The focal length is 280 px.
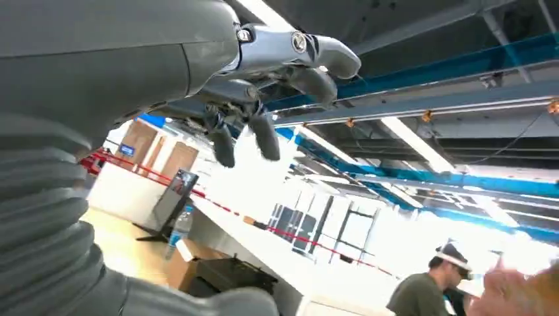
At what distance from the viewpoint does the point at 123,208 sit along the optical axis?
4.958 ft

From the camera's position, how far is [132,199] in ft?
5.014
